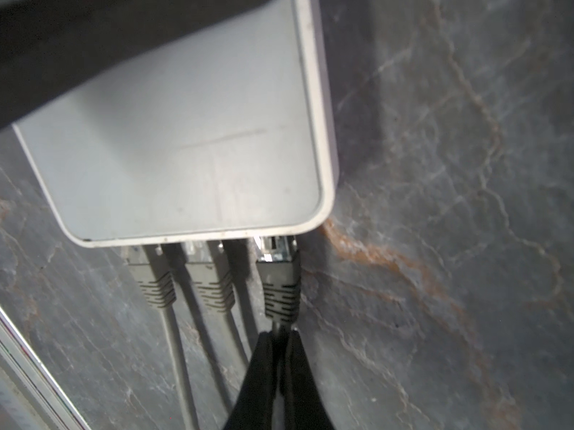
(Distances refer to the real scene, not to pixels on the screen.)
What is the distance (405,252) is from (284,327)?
0.047 metres

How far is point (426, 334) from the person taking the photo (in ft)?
0.298

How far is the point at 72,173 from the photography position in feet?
0.264

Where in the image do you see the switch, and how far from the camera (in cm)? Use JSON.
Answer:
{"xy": [188, 148], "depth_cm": 6.7}

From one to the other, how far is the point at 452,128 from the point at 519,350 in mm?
73

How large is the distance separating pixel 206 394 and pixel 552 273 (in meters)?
0.163

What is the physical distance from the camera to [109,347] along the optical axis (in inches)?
6.08

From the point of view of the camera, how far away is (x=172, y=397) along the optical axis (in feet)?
0.505

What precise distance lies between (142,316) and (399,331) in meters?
0.128

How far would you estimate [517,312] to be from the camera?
0.263ft

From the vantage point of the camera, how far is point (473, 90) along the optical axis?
63 millimetres

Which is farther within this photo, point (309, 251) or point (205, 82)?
point (309, 251)

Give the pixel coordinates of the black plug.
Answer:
[280, 275]

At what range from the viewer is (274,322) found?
85 mm

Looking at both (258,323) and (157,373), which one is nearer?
(258,323)

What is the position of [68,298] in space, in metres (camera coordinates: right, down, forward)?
(-0.137, 0.049, 0.147)

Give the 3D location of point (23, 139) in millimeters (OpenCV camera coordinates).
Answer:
(-94, -25, 81)

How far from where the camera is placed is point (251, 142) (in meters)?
0.063

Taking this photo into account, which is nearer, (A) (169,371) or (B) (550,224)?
(B) (550,224)
